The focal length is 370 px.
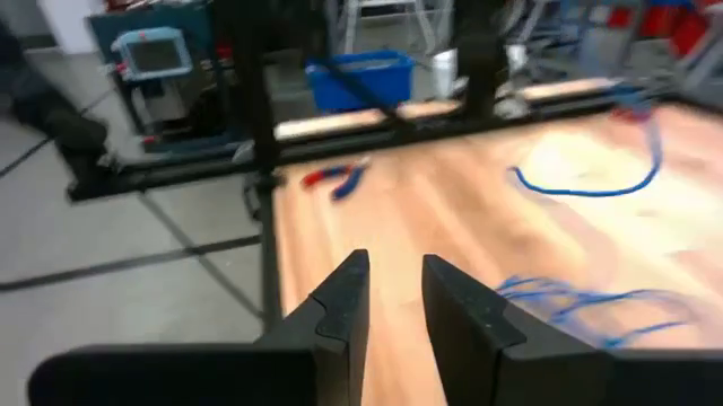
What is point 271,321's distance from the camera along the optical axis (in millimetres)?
314

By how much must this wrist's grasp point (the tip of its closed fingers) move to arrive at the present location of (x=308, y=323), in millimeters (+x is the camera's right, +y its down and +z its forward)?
(-20, 2, -46)

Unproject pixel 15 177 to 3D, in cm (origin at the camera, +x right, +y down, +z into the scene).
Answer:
(-219.7, -17.2, 228.5)

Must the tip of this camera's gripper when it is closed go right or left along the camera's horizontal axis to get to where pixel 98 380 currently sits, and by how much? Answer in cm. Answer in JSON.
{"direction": "left", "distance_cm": 3.6}

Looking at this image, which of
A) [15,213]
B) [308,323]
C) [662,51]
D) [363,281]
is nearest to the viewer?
[308,323]

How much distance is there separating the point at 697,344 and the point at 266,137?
0.503m

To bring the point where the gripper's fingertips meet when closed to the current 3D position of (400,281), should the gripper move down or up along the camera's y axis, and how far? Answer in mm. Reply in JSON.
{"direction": "down", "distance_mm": 53}

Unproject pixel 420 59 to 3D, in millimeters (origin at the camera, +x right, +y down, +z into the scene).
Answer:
(683, -1732, 4326)

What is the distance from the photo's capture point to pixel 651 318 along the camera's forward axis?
288 millimetres

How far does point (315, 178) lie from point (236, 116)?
2.010 metres

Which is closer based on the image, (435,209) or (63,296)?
(435,209)

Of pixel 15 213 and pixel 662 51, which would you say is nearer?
pixel 15 213

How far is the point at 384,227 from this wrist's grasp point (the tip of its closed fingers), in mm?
303

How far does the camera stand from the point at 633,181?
17.87 inches

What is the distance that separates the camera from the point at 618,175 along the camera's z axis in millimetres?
466

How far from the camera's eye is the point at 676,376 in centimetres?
3.6

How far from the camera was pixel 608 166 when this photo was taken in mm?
487

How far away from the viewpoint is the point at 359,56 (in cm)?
214.1

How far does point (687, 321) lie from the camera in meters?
0.283

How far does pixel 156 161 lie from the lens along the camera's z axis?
1.849 ft

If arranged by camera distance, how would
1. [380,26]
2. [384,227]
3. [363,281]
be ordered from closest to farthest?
[363,281] < [384,227] < [380,26]

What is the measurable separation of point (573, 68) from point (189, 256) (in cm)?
354.3

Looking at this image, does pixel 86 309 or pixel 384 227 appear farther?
pixel 86 309

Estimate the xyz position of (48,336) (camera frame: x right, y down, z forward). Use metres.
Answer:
(-1.074, 0.450, 1.232)

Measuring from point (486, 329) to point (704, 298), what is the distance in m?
0.356

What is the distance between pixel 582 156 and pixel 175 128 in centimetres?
237.0

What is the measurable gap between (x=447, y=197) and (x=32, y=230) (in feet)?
7.145
